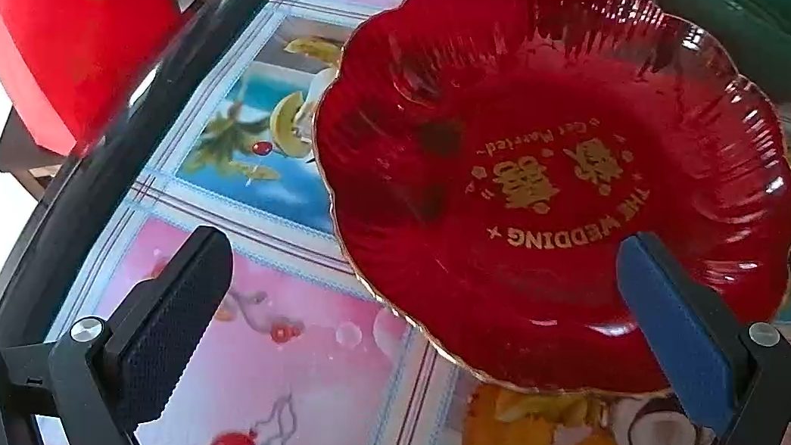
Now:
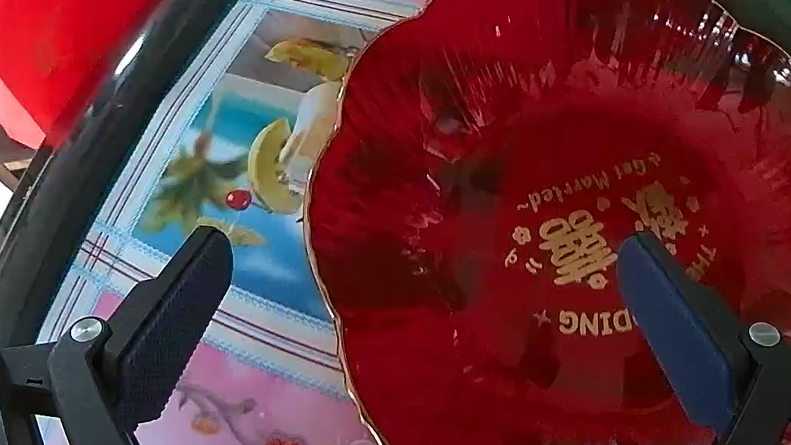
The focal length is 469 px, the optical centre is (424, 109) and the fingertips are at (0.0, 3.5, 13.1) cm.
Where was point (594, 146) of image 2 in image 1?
[542, 110]
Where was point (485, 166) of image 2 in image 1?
[451, 124]
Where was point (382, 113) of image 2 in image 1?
[367, 85]
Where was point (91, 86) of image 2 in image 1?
[123, 93]
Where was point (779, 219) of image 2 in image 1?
[702, 168]
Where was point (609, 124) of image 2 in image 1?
[555, 94]
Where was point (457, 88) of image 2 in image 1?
[429, 66]
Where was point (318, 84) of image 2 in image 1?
[325, 68]
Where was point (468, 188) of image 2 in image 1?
[437, 139]
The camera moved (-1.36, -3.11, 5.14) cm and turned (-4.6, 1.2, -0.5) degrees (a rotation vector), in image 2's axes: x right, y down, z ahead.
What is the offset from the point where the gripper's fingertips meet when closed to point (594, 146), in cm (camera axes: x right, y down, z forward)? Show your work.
Match in image 1: (542, 110)
Lens distortion: small
Corrected for the turn = (542, 110) rotated by (4.6, -1.2, 0.5) degrees = (532, 73)
Shift in y = 73 − 146 = -73 px
Pixels from centre = 73 − 109 = -36 px
Depth = (focal length × move down − pixels from centre × move ahead) ÷ shift = (469 × (-3.11) − (-36) × 5.14) ÷ (-73) = (-1458.59 − (-185.04)) ÷ (-73) = -1273.55 ÷ (-73) = 17.4 cm
Right of the camera ≈ 6.7 cm
Down from the camera ≈ 1.5 cm
Offset = (right, down, depth) − fingertips = (6.7, 1.5, 17.4) − (0.0, 3.5, 13.1) = (6.7, -2.0, 4.3) cm
Would the fingertips close on that exact spot? no
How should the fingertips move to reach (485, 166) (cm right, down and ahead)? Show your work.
Match in image 1: (451, 124)
Lens distortion: small
Corrected for the turn = (451, 124) rotated by (4.6, -1.2, 0.5) degrees = (441, 87)
Shift in y = 87 − 166 = -79 px
Pixels from centre = 87 − 109 = -22 px
Depth = (focal length × move down − pixels from centre × move ahead) ÷ shift = (469 × (-3.11) − (-22) × 5.14) ÷ (-79) = (-1458.59 − (-113.08)) ÷ (-79) = -1345.51 ÷ (-79) = 17.0 cm
Right of the camera = (x − centre x) × depth ÷ focal length = (485 − 424) × 17.0 ÷ 469 = 2.2 cm
Down from the camera = (y − centre y) × depth ÷ focal length = (166 − 109) × 17.0 ÷ 469 = 2.1 cm
Offset = (right, down, depth) − fingertips = (2.2, 2.1, 17.0) − (0.0, 3.5, 13.1) = (2.2, -1.4, 3.9) cm
Would the fingertips close on that exact spot? no
